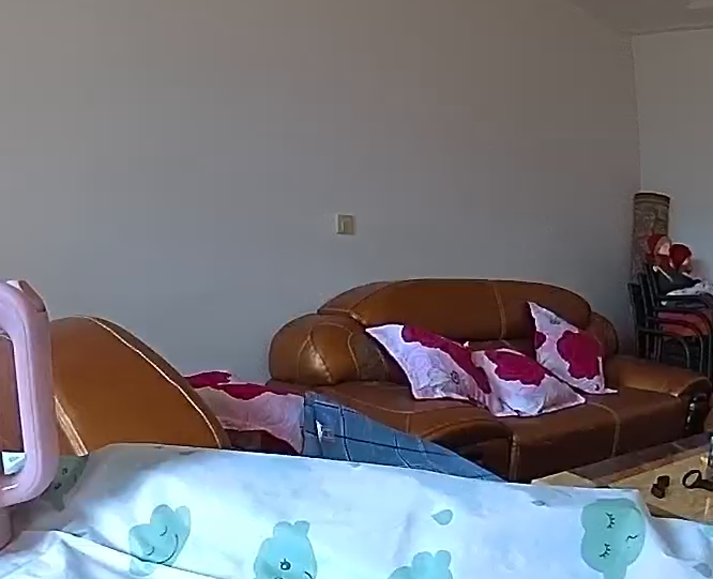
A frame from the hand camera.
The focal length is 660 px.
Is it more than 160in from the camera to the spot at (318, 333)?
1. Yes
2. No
2.
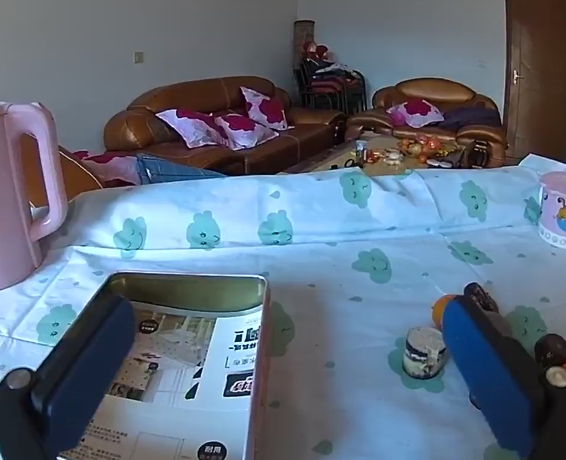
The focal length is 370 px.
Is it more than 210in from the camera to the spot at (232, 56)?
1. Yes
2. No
2.
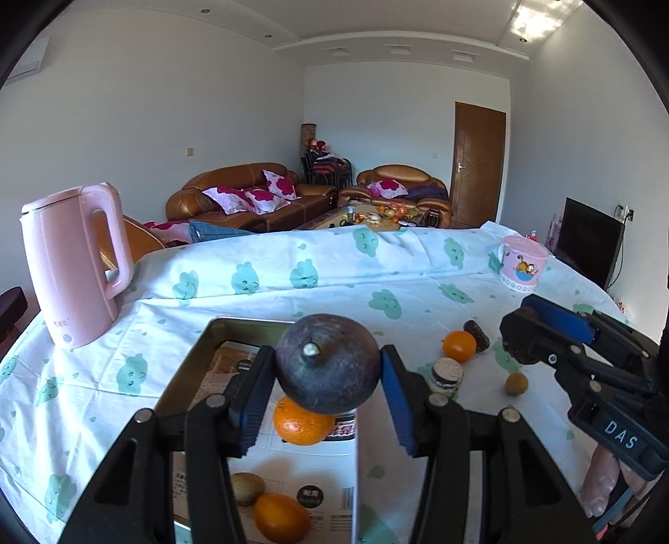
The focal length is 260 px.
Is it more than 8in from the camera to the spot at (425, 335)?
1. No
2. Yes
2.
